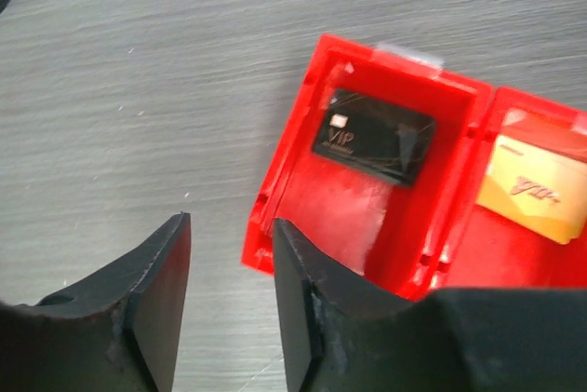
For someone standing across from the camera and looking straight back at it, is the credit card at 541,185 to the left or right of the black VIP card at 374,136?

left

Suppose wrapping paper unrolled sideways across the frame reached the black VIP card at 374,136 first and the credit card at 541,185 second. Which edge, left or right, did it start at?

left

